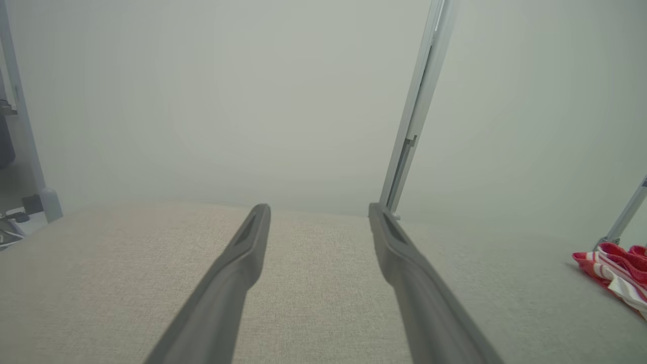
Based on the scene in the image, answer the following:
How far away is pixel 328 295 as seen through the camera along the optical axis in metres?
0.28

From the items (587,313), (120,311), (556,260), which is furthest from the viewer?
(556,260)

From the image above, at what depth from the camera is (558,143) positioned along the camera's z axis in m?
0.78

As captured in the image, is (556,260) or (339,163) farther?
(339,163)

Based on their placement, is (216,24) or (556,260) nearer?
(556,260)

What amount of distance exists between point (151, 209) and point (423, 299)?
46.1cm

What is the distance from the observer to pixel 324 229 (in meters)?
0.42

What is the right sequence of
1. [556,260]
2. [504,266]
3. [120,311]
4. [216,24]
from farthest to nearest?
[216,24]
[556,260]
[504,266]
[120,311]

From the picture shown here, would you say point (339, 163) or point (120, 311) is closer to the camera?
point (120, 311)

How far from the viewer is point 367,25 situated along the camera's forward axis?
23.43 inches

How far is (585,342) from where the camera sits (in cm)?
26.8

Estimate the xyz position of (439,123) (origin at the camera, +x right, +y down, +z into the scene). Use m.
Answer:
(0.343, -0.210, 0.722)

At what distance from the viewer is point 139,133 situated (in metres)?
0.61

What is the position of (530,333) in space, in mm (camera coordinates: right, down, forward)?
(235, 156, 269)

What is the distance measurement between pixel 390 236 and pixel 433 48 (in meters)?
0.74

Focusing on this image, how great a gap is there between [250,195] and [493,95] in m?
0.76

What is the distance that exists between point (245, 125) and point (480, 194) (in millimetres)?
777

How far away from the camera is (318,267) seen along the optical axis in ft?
1.05

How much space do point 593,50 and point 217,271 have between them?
1.11m

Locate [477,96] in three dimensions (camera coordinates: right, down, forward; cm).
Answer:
(44.5, -28.5, 70.0)

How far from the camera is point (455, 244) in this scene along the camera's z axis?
436 millimetres

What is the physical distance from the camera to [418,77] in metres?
0.66

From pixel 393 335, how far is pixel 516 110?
80.7 cm
